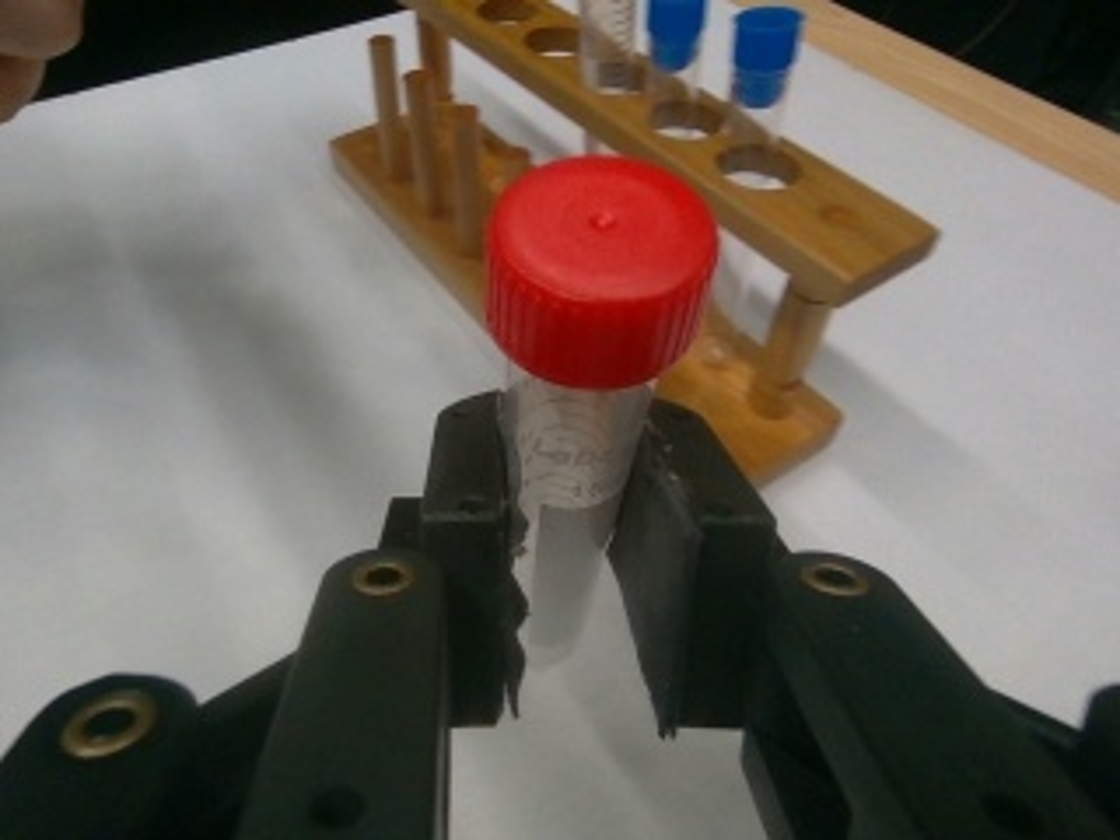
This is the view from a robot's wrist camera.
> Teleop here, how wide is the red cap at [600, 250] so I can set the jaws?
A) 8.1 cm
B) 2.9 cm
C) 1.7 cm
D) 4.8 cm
C
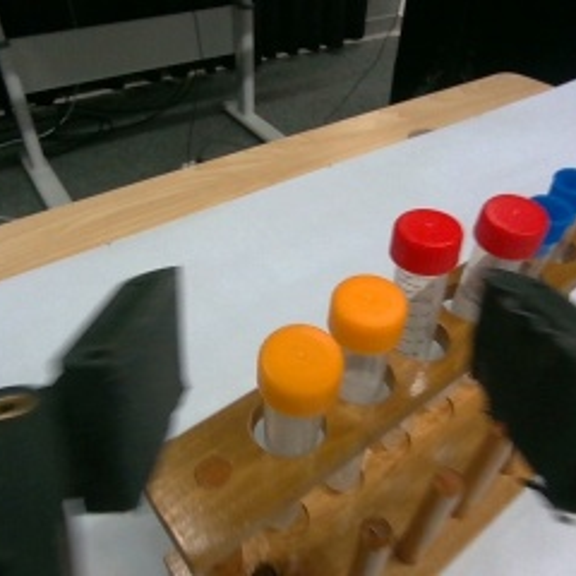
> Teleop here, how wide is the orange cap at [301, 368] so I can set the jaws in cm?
2.1 cm
